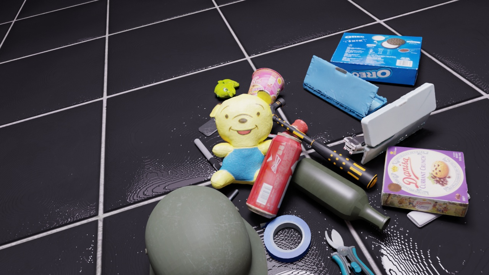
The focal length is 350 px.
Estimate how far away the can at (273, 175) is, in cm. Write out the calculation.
Opposite edges: (291, 135), (258, 214)
Physical span parallel to the image plane ≈ 17.6 cm
Apparent span = √((291 - 258)² + (214 - 135)²) = 86 px
Depth = focal length × physical span / apparent span = 350 × 17.6 / 86 = 71.6 cm
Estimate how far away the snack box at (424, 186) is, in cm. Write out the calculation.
Opposite edges: (382, 181), (466, 181)
Physical span parallel to the image plane ≈ 17.0 cm
Apparent span = 466 - 382 = 84 px
Depth = focal length × physical span / apparent span = 350 × 17.0 / 84 = 70.8 cm
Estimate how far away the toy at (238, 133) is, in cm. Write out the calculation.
Opposite edges: (242, 94), (243, 184)
Physical span parallel to the image plane ≈ 20.4 cm
Apparent span = √((243 - 242)² + (184 - 94)²) = 90 px
Depth = focal length × physical span / apparent span = 350 × 20.4 / 90 = 79.3 cm
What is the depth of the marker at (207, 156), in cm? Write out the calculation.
Opposite edges: (195, 139), (219, 169)
Physical span parallel to the image plane ≈ 9.7 cm
Apparent span = √((219 - 195)² + (169 - 139)²) = 38 px
Depth = focal length × physical span / apparent span = 350 × 9.7 / 38 = 89.3 cm
